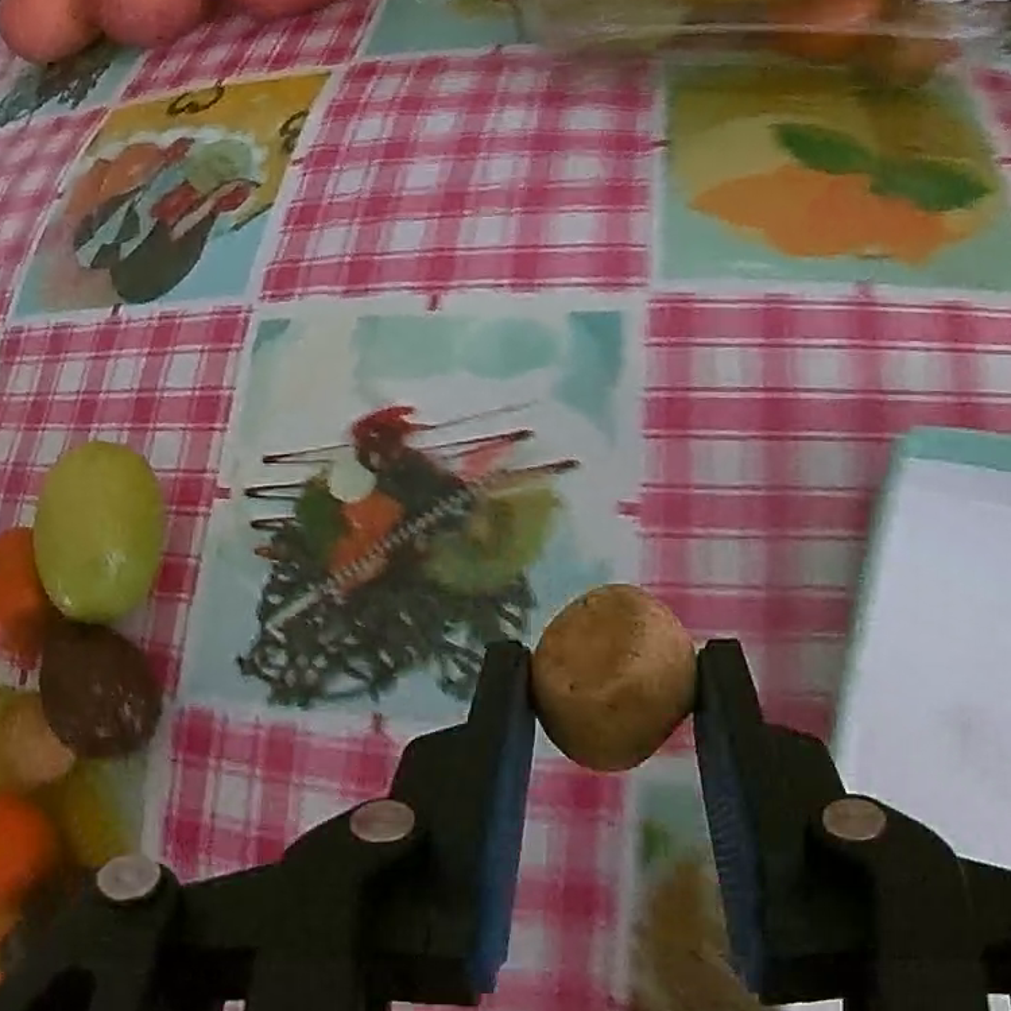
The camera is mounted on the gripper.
[request] If the green fruit at (x=103, y=508) were pulled directly toward the small tan-brown round fruit at (x=611, y=661), would it move to the left or right in the image?
[reply] right
[request] To keep the small tan-brown round fruit at (x=611, y=661) from colliding with the green fruit at (x=103, y=508), which sideways direction in the image should it not be moved, left or right?
[reply] left
[request] Plotting raw top-origin pixel (x, y) centers on a standard y-up chart, which point sits nearer the chart's bottom, the small tan-brown round fruit at (x=611, y=661) or the green fruit at (x=103, y=508)?
[reply] the green fruit
